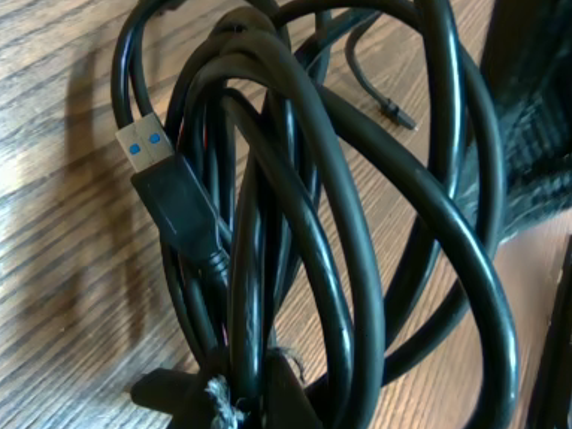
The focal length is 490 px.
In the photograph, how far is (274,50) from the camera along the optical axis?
0.086 m

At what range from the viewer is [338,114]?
0.264 feet

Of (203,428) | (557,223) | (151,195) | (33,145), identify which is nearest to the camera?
(203,428)

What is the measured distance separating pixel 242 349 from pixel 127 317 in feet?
0.284

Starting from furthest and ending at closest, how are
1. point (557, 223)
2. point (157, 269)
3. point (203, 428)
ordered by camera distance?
point (557, 223) → point (157, 269) → point (203, 428)

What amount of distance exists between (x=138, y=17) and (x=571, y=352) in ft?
1.448

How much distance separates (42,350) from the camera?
135 mm

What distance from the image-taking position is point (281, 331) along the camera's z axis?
0.207 metres

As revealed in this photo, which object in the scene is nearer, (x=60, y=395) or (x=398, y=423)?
(x=60, y=395)

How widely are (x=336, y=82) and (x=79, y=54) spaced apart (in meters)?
0.143

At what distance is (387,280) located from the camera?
273 mm

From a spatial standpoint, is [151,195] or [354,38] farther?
[354,38]

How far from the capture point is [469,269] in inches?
3.03

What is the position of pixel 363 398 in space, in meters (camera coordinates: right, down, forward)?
(0.013, 0.030, 0.081)

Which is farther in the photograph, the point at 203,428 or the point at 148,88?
the point at 148,88

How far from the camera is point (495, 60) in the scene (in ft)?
0.413

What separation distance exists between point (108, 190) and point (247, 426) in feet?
0.339

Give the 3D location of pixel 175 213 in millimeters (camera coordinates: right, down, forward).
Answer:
(-28, 0, 119)

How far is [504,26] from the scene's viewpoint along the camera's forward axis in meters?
0.130

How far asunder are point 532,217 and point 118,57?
12.9cm

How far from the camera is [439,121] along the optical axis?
0.278 ft

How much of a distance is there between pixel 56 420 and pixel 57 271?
0.043 metres

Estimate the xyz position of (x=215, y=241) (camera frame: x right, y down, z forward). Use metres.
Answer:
(-0.018, 0.007, 0.125)
